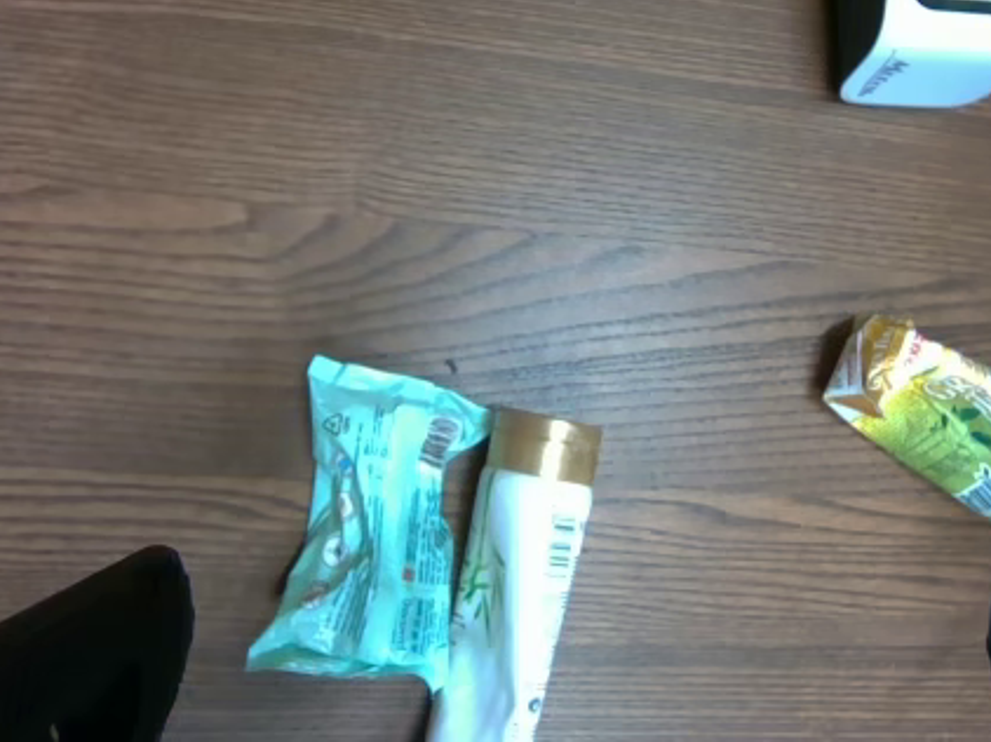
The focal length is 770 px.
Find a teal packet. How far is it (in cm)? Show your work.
Position in the image: (358, 625)
Edges: (344, 676), (407, 379)
Size in pixels = sqrt((407 - 344)**2 + (676 - 379)**2) = 304 px
True size ~ 12.3 cm
Depth = focal length * true size / size in pixels = 770 * 12.3 / 304 = 31.2 cm
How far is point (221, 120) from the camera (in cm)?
34.5
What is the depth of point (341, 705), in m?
0.330
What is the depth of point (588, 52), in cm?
38.4
